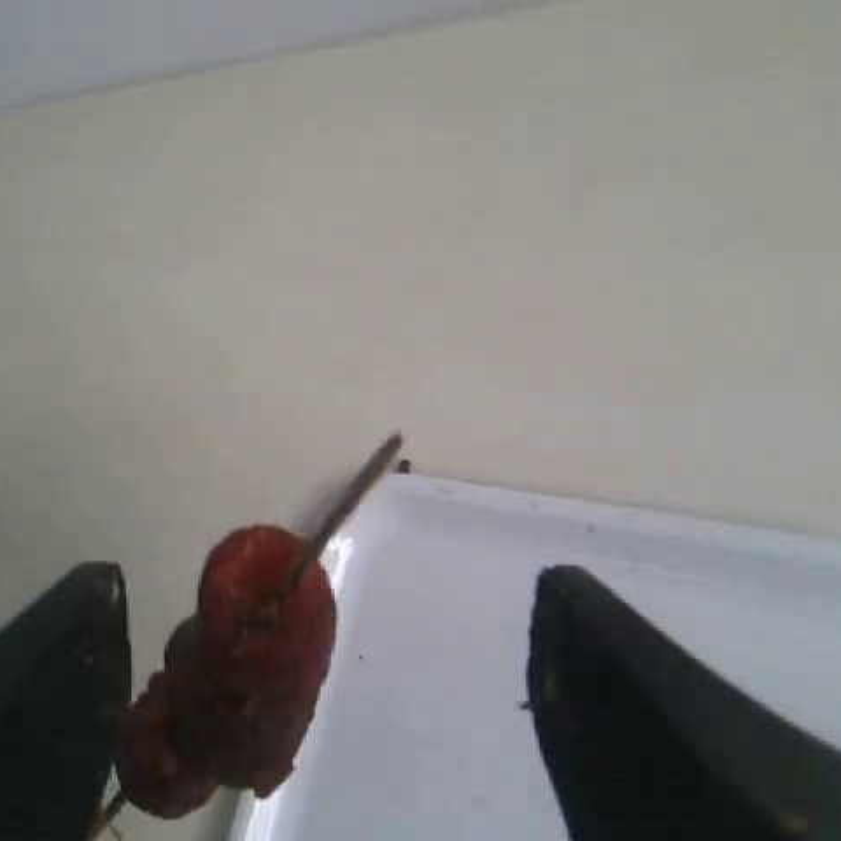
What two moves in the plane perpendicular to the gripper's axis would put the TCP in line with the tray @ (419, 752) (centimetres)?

Move 3.0 cm right and 12.8 cm down.

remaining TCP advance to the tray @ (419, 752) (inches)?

The tray @ (419, 752) is 4.4 in ahead.

